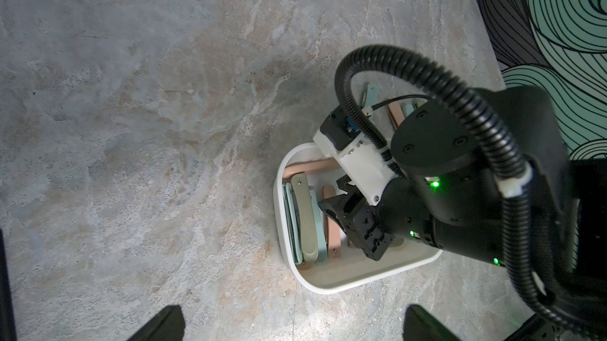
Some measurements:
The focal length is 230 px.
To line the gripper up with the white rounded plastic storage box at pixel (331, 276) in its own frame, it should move 0.053 meters right and 0.137 meters down.
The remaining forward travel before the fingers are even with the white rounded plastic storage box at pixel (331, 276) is 0.147 meters.
